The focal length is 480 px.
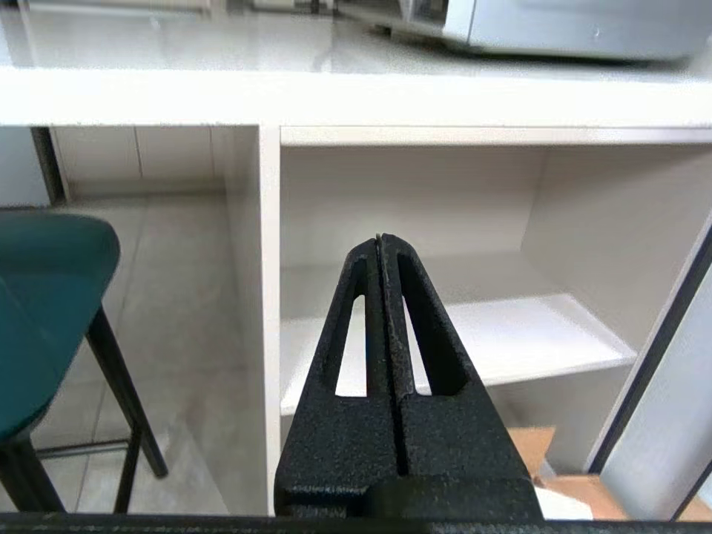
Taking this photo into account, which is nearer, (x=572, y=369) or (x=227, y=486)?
(x=572, y=369)

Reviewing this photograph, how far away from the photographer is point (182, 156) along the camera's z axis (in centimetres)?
219.0

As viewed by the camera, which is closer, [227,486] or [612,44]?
[612,44]

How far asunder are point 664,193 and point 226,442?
39.06 inches

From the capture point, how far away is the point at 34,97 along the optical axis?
1.162ft

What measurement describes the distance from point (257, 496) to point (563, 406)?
0.645 metres

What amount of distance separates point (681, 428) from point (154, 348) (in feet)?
4.068

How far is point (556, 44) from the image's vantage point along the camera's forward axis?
1.789 feet

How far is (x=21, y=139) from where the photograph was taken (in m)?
1.879

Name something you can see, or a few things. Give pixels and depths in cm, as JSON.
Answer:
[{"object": "white shelving", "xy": [494, 334], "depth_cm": 76.5}]

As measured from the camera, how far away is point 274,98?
0.403 m

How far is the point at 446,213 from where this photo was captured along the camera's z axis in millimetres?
936

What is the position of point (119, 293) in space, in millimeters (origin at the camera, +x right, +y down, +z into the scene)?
(-793, 88, 1569)

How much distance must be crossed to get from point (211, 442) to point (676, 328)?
952 millimetres

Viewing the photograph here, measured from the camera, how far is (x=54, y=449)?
890 mm

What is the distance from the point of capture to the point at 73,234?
63.3 cm

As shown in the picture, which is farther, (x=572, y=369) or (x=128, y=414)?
(x=128, y=414)

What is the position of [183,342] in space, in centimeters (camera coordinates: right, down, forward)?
(-51.0, 22.2, 139.3)
